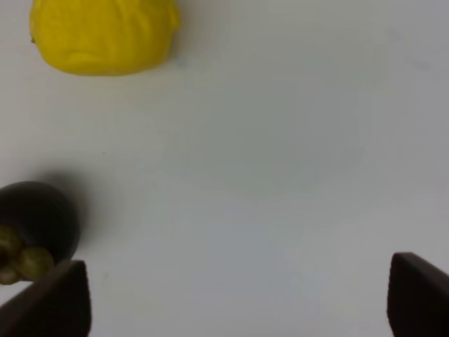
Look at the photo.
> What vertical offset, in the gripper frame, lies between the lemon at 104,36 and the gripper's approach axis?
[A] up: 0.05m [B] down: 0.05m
A
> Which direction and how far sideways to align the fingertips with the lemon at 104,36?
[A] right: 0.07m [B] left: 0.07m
B
